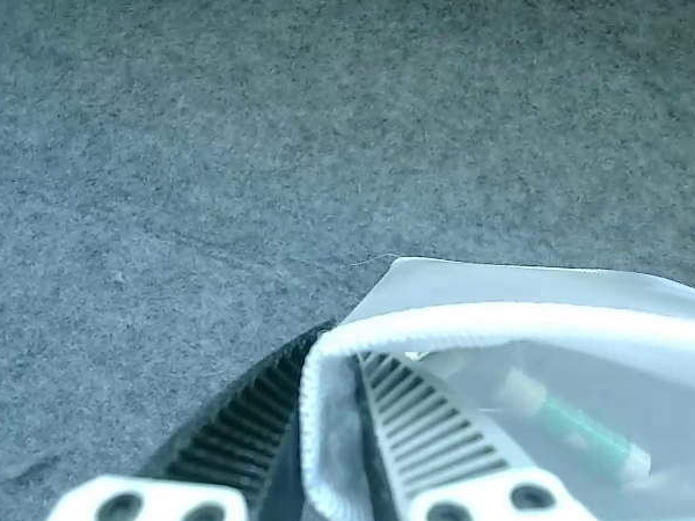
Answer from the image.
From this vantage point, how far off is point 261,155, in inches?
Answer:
approx. 11.4 in
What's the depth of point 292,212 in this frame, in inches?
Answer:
approx. 11.2 in
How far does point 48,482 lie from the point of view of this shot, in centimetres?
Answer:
approx. 26.3 cm
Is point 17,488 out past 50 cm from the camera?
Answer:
no
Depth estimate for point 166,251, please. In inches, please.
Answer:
approx. 11.1 in
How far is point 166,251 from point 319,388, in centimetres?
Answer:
approx. 20.2 cm
